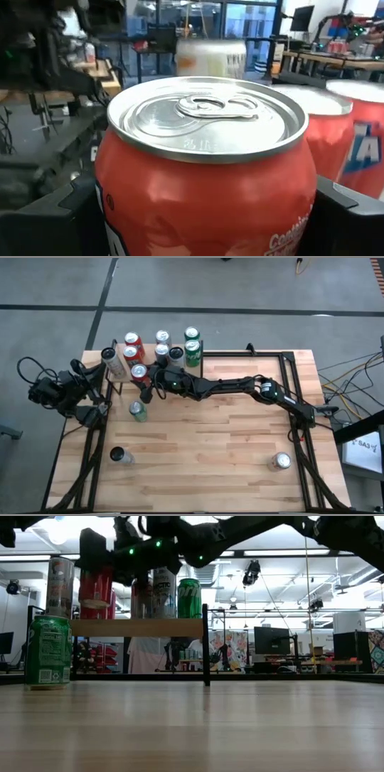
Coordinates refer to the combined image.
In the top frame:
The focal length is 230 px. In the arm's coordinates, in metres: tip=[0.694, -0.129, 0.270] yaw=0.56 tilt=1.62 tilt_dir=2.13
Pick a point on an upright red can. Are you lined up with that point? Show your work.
Upright red can: pixel (208, 177)
Going straight down, the gripper lands at: (199, 164)
Offset right in the image ≈ -0.003 m
Offset up in the image ≈ -0.046 m
Image right, in the arm's axes = (cos(yaw), sin(yaw)) = (cos(0.56), sin(0.56)) = (0.847, 0.531)
Image up, in the arm's axes = (-sin(yaw), cos(yaw)) = (-0.531, 0.847)
Move = offset right × image right + offset up × image up = -0.003 × (0.847, 0.531) + (-0.046) × (-0.531, 0.847) = (0.022, -0.041) m
Goal = tip + move = (0.694, -0.129) + (0.022, -0.041) = (0.716, -0.170) m
Length of the move = √(0.022² + (-0.041)²) = 0.047 m
Lined up (within 0.02 m)? 0.047 ≥ 0.02, so no
